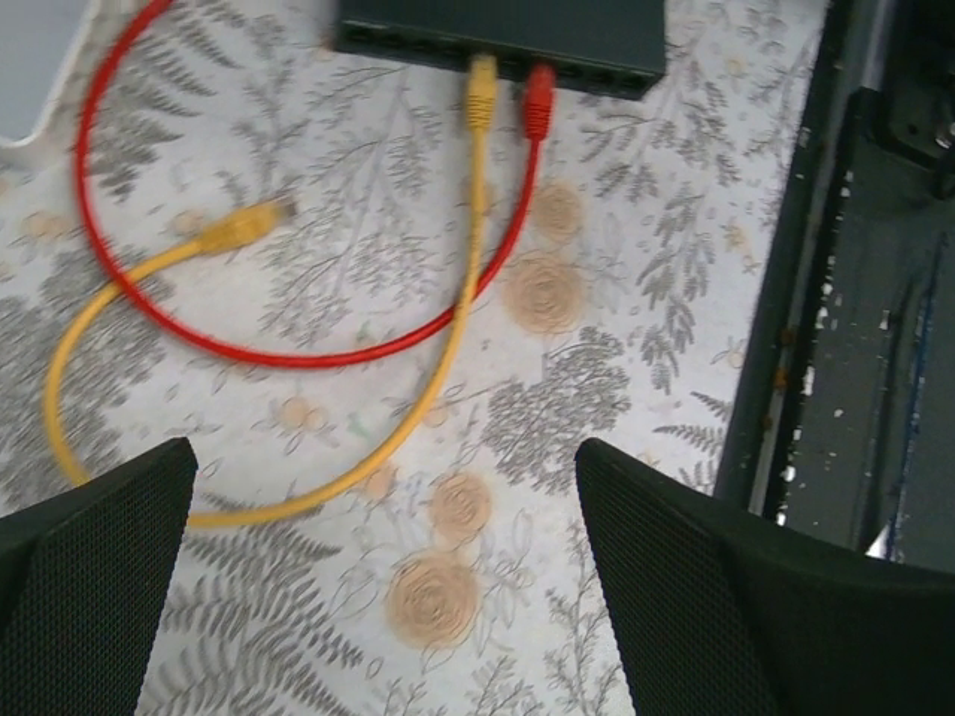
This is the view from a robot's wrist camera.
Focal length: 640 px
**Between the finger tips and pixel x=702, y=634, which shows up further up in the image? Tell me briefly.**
The finger tips are further up in the image.

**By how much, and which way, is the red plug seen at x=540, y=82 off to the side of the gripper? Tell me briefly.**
6.9 centimetres to the right or so.

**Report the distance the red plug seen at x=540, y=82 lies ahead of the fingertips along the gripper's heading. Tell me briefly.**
Still 21.3 centimetres.

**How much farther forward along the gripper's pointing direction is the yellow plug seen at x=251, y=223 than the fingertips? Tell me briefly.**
13.8 centimetres or so.

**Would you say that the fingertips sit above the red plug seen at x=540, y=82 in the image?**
No.

